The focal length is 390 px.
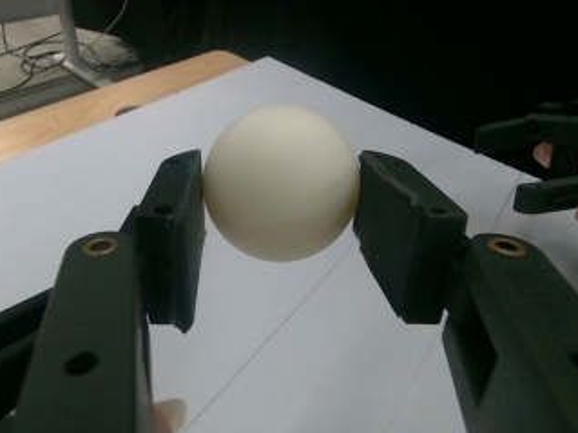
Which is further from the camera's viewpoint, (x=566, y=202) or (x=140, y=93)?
(x=140, y=93)

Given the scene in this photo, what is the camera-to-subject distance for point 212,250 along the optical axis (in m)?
0.319

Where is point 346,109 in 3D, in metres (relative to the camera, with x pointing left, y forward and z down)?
(-0.078, 0.551, -0.147)

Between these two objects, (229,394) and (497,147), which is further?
(497,147)

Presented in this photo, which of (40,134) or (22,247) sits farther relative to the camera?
(40,134)

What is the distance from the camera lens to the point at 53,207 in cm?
31.8

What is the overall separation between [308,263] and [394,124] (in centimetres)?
29.8

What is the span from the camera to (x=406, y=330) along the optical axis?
0.990ft

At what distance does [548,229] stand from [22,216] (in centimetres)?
50.3

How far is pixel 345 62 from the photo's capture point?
1157 millimetres

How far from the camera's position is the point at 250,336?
0.271 meters

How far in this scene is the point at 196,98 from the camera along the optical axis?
0.501m

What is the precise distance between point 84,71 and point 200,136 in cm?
170.7

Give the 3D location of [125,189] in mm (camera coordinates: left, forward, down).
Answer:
(151, 352, -25)

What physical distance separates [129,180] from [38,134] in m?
0.155

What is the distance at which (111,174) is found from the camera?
36.3cm

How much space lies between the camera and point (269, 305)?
0.960 feet

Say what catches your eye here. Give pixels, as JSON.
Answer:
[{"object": "cream-white ball", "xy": [281, 182]}]
